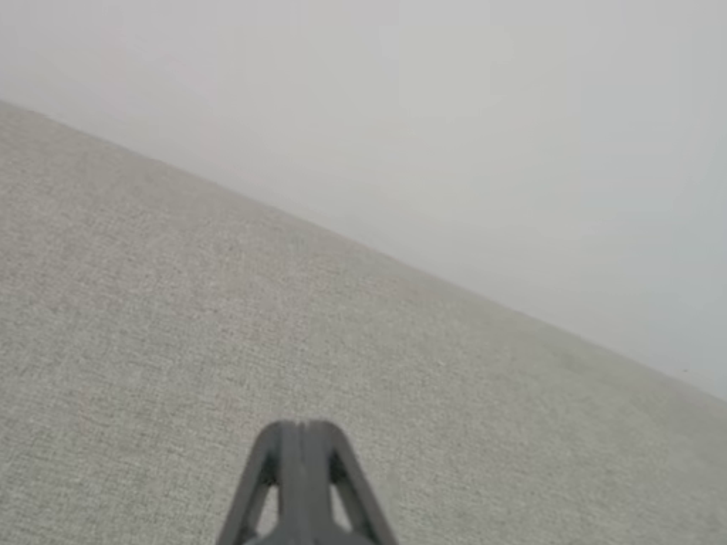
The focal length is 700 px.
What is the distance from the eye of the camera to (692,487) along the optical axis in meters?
0.389

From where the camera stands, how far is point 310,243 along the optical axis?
464mm

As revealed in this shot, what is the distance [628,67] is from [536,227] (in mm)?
159

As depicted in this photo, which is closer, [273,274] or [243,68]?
[273,274]

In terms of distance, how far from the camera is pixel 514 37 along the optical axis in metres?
0.639

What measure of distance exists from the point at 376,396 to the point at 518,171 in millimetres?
416

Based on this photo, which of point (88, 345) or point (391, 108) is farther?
point (391, 108)

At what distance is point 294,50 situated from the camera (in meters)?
0.630

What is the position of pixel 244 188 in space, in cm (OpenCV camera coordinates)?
(-11.4, -8.0, 67.8)

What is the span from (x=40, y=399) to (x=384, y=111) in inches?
18.80

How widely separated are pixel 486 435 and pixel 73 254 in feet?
0.717

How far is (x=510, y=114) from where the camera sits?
2.185ft

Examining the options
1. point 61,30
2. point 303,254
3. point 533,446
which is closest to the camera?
point 533,446

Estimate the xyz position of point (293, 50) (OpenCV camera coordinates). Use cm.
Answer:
(-6.2, -18.9, 63.0)

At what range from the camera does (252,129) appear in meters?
0.656

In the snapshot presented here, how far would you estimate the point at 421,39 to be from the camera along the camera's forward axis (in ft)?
2.076

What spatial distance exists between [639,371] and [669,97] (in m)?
0.280

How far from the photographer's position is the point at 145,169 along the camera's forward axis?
1.529ft

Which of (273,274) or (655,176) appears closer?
(273,274)

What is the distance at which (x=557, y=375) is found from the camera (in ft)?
1.454

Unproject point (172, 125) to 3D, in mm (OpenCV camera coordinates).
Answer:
(-174, -133, 649)

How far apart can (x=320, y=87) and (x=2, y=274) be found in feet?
1.330

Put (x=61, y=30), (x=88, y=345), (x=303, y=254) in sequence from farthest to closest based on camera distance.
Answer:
(x=61, y=30)
(x=303, y=254)
(x=88, y=345)
